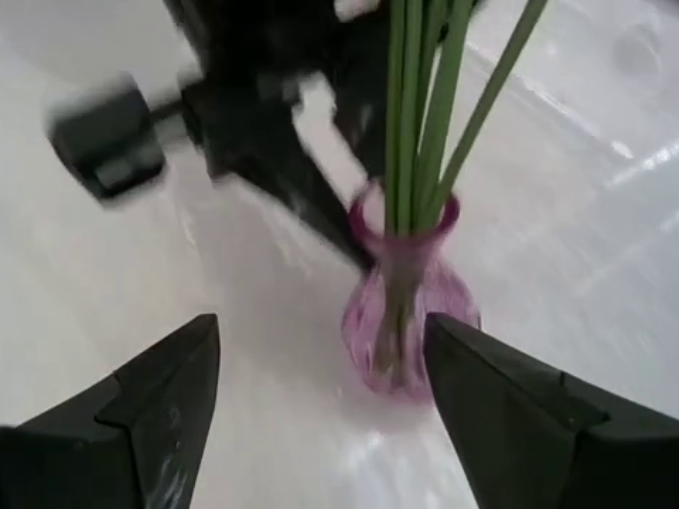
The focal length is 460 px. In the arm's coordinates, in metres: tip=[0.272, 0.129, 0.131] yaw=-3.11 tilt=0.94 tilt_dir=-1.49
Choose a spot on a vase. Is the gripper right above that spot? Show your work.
Vase: at (410, 273)
Where the gripper would land: (320, 449)
Error right in the image ~ 0.037 m
Error up in the image ~ 0.048 m
Image right, in the arm's axes = (cos(yaw), sin(yaw)) = (cos(-3.11), sin(-3.11)) = (-1.000, -0.032)
Image up, in the arm's axes = (-sin(yaw), cos(yaw)) = (0.032, -1.000)
Move = error right * image right + error up * image up = 0.037 * (-1.000, -0.032) + 0.048 * (0.032, -1.000) = (-0.035, -0.049) m
New position = tip + move = (0.272, 0.129) + (-0.035, -0.049) = (0.237, 0.080) m
Distance to move = sqrt((-0.035)**2 + (-0.049)**2) = 0.060 m
Lined up (within 0.02 m)? 0.060 >= 0.02, so no
